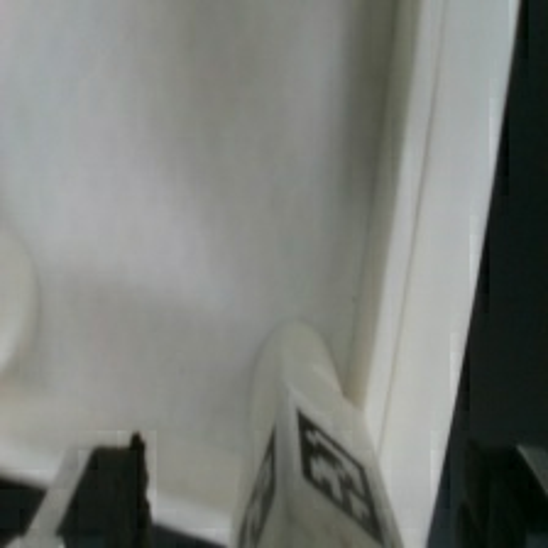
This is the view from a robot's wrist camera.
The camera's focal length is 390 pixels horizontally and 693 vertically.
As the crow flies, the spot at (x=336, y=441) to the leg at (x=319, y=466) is 0.014 m.
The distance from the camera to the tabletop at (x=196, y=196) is 0.142 m.
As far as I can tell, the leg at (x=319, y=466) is 0.090 m from the camera.
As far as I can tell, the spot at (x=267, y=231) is 0.144 m from the camera.
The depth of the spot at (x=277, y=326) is 0.148 m.
